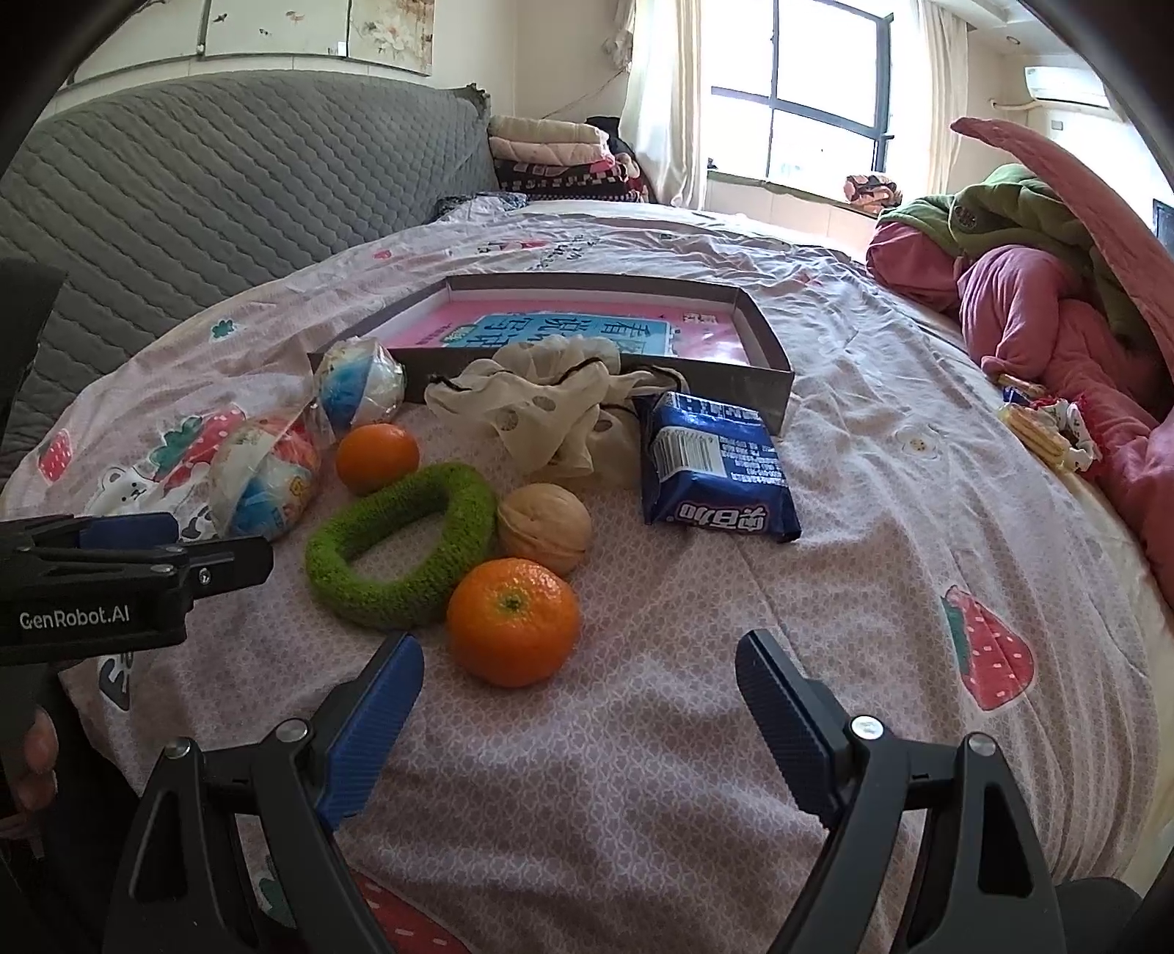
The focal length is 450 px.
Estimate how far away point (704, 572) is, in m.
0.157
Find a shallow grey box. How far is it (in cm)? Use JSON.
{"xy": [771, 382], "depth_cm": 21.3}
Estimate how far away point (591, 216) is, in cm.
86.6
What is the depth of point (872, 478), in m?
0.195
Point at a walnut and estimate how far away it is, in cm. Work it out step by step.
Pixel: (545, 528)
Edges: (497, 507), (591, 544)
Apparent size = sqrt((591 - 497)^2 + (544 - 507)^2) = 101 px
Real size: about 3.5 cm
Depth = focal length * real size / apparent size = 450 * 3.5 / 101 = 15.6 cm
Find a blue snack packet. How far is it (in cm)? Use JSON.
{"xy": [715, 470], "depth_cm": 16.2}
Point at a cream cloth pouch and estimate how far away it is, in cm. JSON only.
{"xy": [557, 410], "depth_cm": 15.7}
